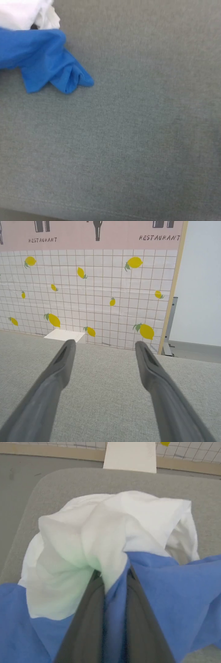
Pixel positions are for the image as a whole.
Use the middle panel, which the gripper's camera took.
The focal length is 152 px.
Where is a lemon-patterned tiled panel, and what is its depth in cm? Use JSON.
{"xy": [87, 282], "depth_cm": 83.3}
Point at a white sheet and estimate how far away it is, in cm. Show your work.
Pixel: (65, 334)
Edges: (49, 333), (84, 338)
Size in the image = √((84 - 49)² + (338 - 333)²) = 35 px
Real size ≈ 23.1 cm
Distance = focal length · real size / size in the image = 152 · 23.1 / 35 = 100.3 cm
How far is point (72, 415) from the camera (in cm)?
21.1
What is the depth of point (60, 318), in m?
0.98
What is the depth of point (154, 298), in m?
0.77
